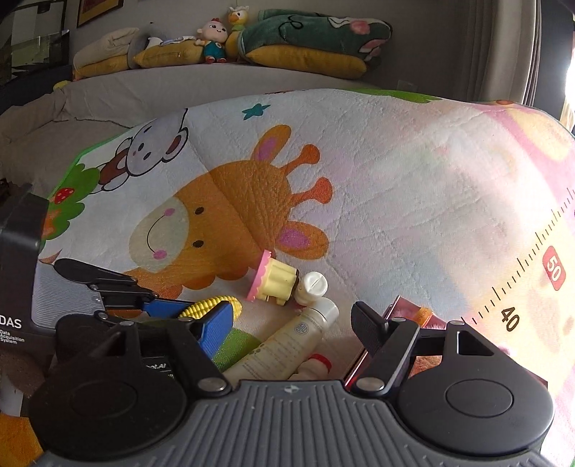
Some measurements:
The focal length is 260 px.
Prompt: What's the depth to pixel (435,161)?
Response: That's 10.2 inches.

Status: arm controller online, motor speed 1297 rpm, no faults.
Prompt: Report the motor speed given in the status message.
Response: The motor speed is 1297 rpm.

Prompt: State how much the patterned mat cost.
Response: Can't tell from the photo

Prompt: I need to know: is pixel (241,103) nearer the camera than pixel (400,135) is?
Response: no

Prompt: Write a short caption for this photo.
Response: Gripper over small items on a cartoon mat

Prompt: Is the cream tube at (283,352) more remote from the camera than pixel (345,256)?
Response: no

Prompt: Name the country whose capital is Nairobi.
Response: Kenya

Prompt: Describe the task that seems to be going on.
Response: A gripper seems to be reaching for or handling small objects on a mat.

